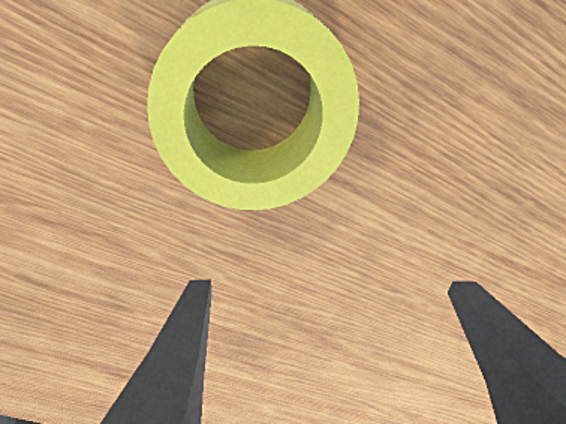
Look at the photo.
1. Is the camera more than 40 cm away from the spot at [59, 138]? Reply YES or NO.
NO
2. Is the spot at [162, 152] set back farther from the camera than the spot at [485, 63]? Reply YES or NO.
NO
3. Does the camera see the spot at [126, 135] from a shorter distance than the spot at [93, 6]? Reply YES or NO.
NO
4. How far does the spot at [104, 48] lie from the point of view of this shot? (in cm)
22.2
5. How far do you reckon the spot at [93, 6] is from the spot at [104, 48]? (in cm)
2.2
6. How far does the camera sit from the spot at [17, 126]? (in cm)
24.2
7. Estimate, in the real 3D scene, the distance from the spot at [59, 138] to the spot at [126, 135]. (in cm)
4.7
